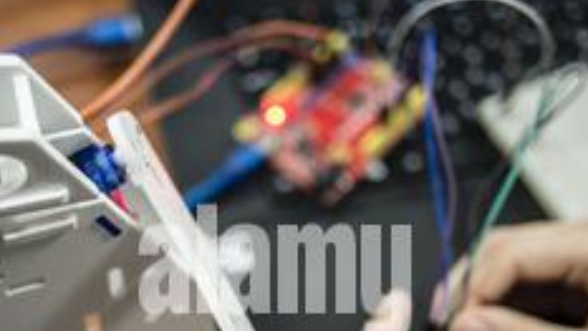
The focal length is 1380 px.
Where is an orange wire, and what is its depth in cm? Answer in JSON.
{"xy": [228, 46], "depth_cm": 60.7}
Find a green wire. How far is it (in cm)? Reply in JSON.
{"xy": [516, 162], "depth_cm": 57.3}
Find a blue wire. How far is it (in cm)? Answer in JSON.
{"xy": [435, 155], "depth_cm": 57.8}
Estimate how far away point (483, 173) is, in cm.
57.6
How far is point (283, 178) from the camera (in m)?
0.572
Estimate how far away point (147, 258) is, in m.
0.460
